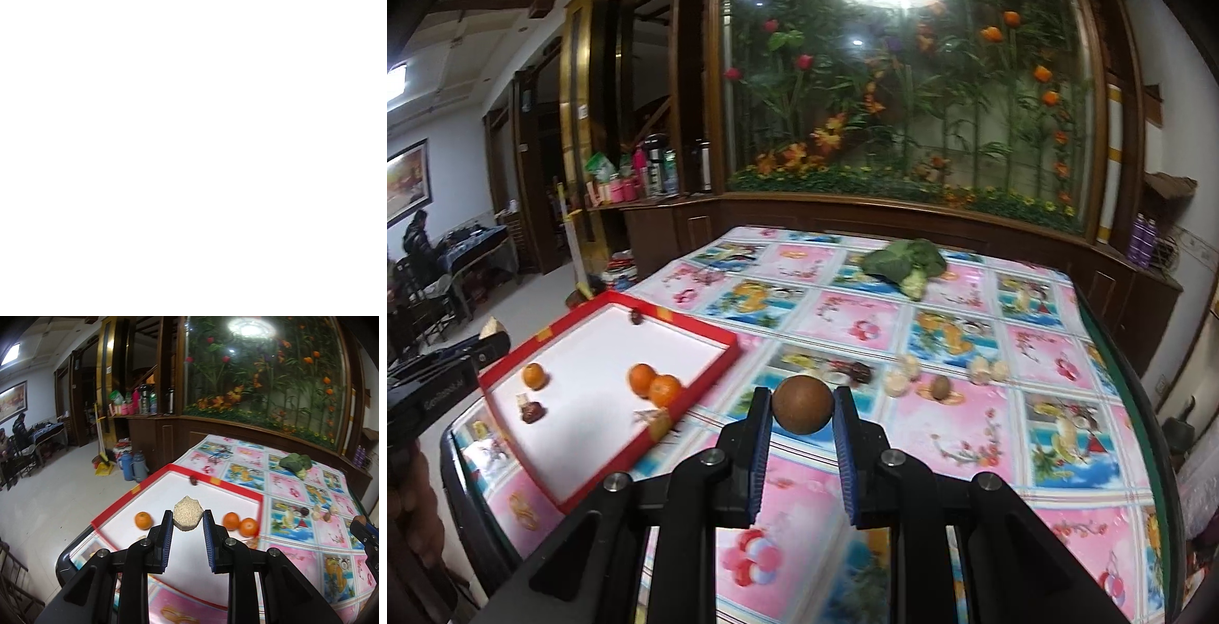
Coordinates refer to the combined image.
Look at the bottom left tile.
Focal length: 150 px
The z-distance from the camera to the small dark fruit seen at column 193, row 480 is 36 cm.
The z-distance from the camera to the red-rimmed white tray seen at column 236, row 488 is 34 cm.
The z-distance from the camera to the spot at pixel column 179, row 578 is 17 cm.
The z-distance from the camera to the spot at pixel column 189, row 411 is 143 cm.
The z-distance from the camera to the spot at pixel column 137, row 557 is 6 cm.
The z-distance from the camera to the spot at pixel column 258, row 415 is 120 cm.
